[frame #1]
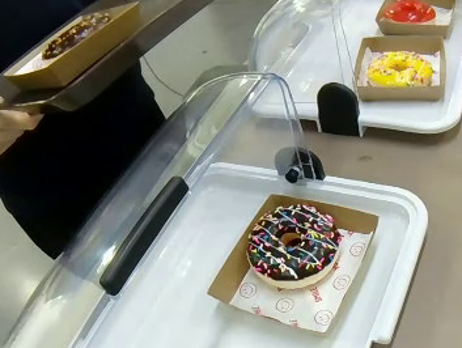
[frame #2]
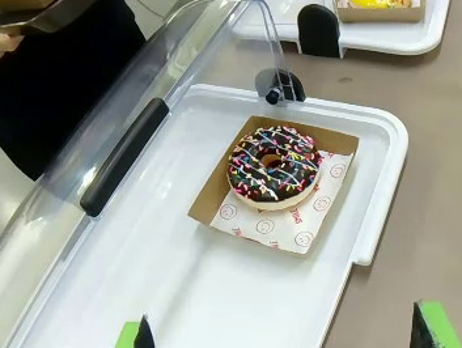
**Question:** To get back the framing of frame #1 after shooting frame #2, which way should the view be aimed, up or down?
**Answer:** Up

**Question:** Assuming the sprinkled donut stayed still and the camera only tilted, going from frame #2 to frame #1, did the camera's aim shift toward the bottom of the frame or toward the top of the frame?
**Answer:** Toward the top of the frame

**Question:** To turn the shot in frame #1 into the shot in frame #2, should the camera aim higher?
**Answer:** No

